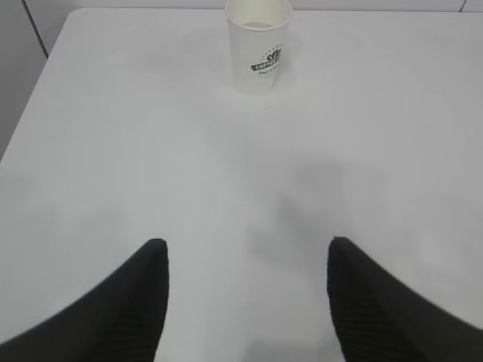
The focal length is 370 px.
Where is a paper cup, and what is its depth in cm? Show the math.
Location: (272, 14)
Opposite edges: (230, 46), (284, 46)
Size in the image = 284 − 230 = 54 px
True size ≈ 6.9 cm
Distance from the camera = focal length × true size ÷ size in the image = 370 × 6.9 ÷ 54 = 47.3 cm
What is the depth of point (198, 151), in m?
0.475
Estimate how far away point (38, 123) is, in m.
0.497
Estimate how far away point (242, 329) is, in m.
0.342
